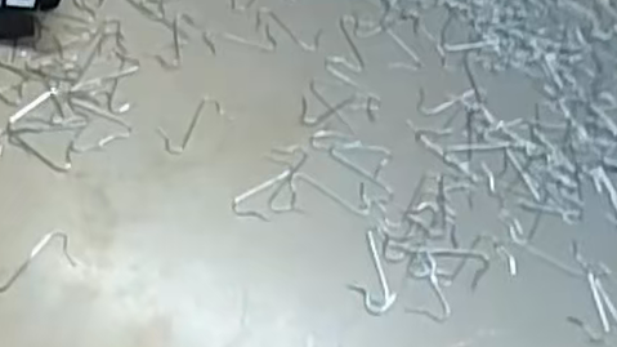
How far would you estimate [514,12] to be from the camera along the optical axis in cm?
47.1

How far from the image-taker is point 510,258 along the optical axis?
38.8 cm

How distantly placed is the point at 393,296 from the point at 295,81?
0.114 m

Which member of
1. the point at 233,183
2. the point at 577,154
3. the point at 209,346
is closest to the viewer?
the point at 209,346

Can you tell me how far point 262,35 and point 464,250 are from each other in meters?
0.142

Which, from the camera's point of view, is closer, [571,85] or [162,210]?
[162,210]

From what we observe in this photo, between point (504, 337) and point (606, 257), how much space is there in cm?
6.2

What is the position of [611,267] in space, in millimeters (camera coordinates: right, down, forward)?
(124, 38, 392)

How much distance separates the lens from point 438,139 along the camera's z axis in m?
0.416

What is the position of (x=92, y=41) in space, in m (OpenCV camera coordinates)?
(-0.104, -0.063, 0.415)

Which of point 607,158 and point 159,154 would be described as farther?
point 607,158

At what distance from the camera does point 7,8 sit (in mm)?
397

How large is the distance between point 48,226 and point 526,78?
23.9 cm

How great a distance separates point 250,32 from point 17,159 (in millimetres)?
133

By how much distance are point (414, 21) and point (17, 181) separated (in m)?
0.215

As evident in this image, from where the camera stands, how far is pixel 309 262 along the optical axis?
371 mm

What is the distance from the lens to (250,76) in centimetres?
42.0

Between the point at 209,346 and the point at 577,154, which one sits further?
the point at 577,154

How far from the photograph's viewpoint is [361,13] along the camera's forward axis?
1.492ft

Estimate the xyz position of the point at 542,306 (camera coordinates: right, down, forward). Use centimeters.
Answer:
(9.3, 5.3, 37.8)

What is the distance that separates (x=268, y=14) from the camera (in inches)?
17.51

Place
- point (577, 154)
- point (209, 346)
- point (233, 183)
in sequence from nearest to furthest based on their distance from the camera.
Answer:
point (209, 346), point (233, 183), point (577, 154)

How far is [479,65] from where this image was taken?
0.446 metres
